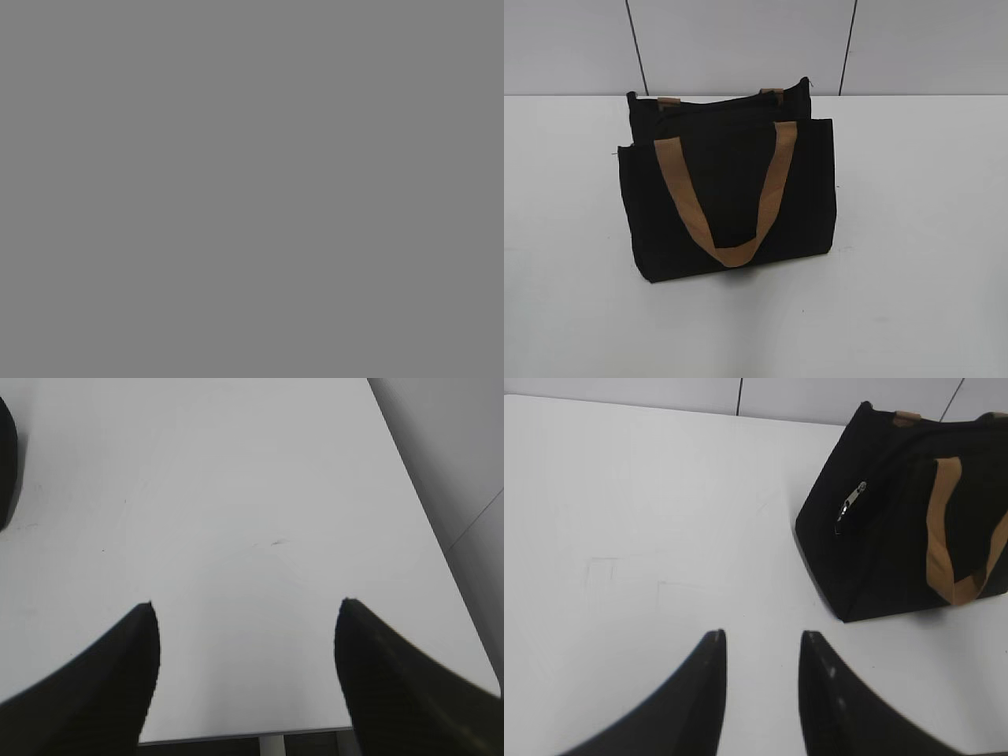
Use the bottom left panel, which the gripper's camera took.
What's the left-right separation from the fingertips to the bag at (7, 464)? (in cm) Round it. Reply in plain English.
23 centimeters left or so.
